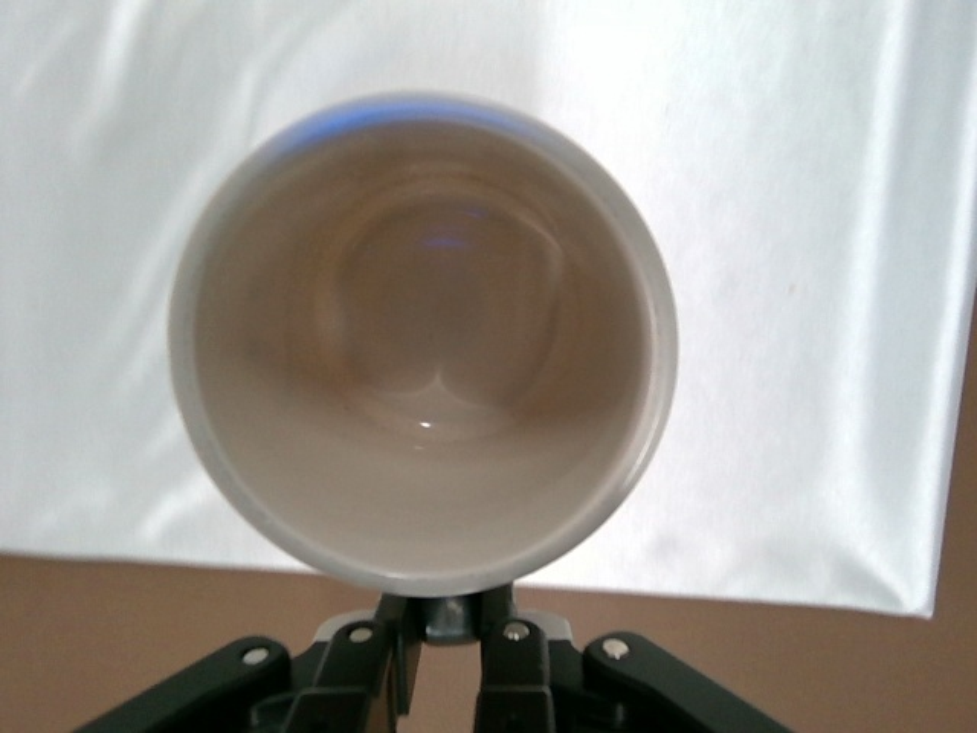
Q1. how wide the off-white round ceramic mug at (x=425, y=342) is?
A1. 106 millimeters

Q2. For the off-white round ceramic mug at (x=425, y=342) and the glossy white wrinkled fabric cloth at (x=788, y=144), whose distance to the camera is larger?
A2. the glossy white wrinkled fabric cloth

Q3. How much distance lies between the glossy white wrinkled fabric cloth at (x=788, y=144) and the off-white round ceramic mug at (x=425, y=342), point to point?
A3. 201 millimeters

